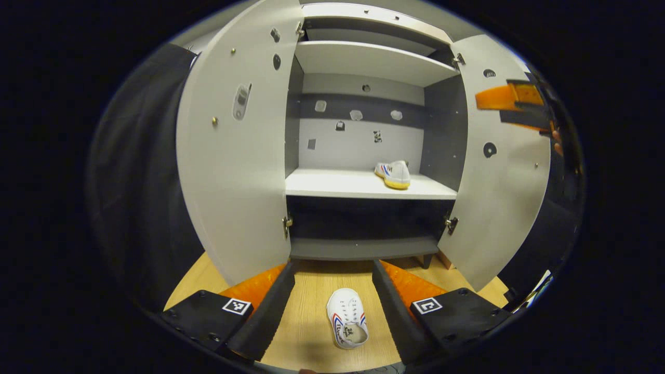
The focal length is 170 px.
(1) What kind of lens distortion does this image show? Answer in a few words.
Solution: Fisheye distortion, with dark corners
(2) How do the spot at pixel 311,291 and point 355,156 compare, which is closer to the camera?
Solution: The spot at pixel 311,291.
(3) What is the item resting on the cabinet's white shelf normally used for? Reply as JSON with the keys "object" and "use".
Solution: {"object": "shoe", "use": "worn on the foot for walking or sport"}
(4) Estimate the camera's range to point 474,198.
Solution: Approximately 0.306 m.
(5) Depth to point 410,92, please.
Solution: Approximately 0.533 m.
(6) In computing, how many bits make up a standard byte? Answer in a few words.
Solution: Eight bits
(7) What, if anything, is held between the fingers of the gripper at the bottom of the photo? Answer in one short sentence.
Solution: The gripper isn't holding anything; a white shoe lies between its open fingers.
